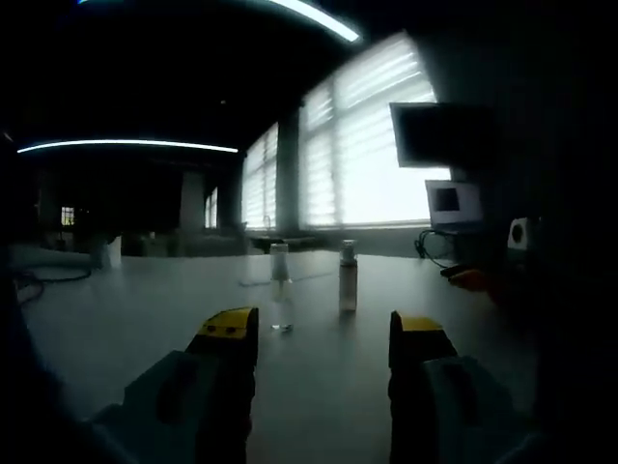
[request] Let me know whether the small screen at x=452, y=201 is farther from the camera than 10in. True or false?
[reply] true
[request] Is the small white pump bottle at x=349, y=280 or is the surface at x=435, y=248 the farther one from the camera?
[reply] surface at x=435, y=248
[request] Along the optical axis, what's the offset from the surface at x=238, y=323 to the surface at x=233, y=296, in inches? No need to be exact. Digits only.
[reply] 12
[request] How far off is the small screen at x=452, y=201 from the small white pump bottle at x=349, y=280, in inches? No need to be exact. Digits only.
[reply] 34
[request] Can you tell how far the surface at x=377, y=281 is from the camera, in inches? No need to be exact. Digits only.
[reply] 21
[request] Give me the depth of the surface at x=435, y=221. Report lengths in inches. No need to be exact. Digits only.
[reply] 34
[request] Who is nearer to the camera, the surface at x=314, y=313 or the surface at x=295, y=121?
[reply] surface at x=314, y=313
